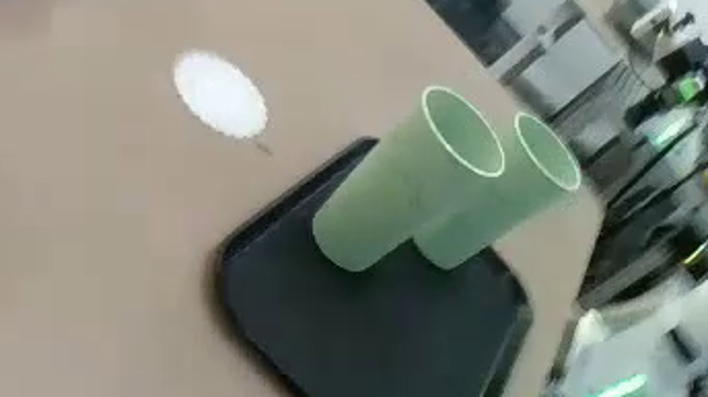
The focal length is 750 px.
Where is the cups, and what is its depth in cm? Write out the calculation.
Location: (408, 177)
Edges: (343, 266), (478, 116)
Size in the image = √((478 − 343)² + (266 − 116)²) = 202 px
Actual size ≈ 16.2 cm
Depth = focal length × actual size / size in the image = 750 × 16.2 / 202 = 60.1 cm
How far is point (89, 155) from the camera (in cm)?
46.4
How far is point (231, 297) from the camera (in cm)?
49.1
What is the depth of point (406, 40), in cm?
90.4
